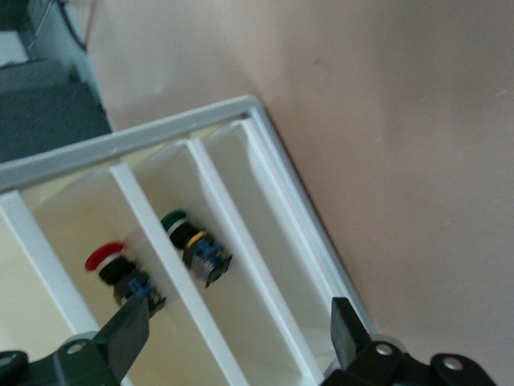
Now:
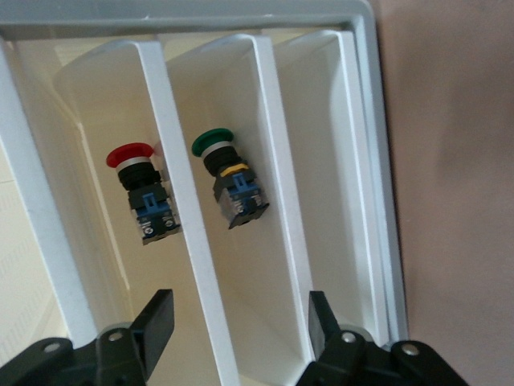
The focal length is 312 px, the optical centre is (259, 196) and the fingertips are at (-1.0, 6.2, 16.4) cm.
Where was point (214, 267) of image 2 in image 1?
[210, 313]
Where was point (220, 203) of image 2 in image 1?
[193, 269]
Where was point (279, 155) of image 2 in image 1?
[230, 214]
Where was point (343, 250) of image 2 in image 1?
[299, 272]
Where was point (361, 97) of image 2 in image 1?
[271, 157]
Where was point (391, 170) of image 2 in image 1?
[309, 199]
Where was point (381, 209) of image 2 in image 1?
[313, 230]
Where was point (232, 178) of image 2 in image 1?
[197, 245]
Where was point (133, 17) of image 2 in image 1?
[105, 152]
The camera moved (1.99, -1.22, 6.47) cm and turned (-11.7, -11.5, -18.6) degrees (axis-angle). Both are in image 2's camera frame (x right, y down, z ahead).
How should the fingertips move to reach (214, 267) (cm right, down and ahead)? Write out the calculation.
Same point in image 1: (210, 313)
Lens distortion: small
Corrected for the turn = (210, 313) rotated by (11.7, 11.5, 18.6) degrees = (251, 234)
Disparity in x = 251 − 214 = 37 px
Pixels from centre = 251 − 259 = -8 px
Depth = (focal length × move right − pixels from centre × move ahead) ÷ disparity = (312 × 1.99 − (-8) × 6.47) ÷ 37 = (620.88 − (-51.76)) ÷ 37 = 672.64 ÷ 37 = 18.2 cm
Right of the camera = (x − centre x) × depth ÷ focal length = (214 − 259) × 18.2 ÷ 312 = -2.6 cm
Down from the camera = (y − centre y) × depth ÷ focal length = (267 − 196) × 18.2 ÷ 312 = 4.1 cm
Offset = (right, down, depth) − fingertips = (-2.6, 4.1, 18.2) − (-1.0, 6.2, 16.4) = (-1.6, -2.1, 1.8) cm
Between the fingers? no
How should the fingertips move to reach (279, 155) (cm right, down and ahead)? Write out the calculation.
Same point in image 1: (230, 214)
Lens distortion: small
Corrected for the turn = (230, 214) rotated by (11.7, 11.5, 18.6) degrees = (298, 151)
Disparity in x = 298 − 279 = 19 px
Pixels from centre = 298 − 259 = 39 px
Depth = (focal length × move right − pixels from centre × move ahead) ÷ disparity = (312 × 1.99 − 39 × 6.47) ÷ 19 = (620.88 − 252.33) ÷ 19 = 368.55 ÷ 19 = 19.4 cm
Right of the camera = (x − centre x) × depth ÷ focal length = (279 − 259) × 19.4 ÷ 312 = 1.2 cm
Down from the camera = (y − centre y) × depth ÷ focal length = (155 − 196) × 19.4 ÷ 312 = -2.5 cm
Offset = (right, down, depth) − fingertips = (1.2, -2.5, 19.4) − (-1.0, 6.2, 16.4) = (2.2, -8.7, 3.0) cm
Between the fingers? no
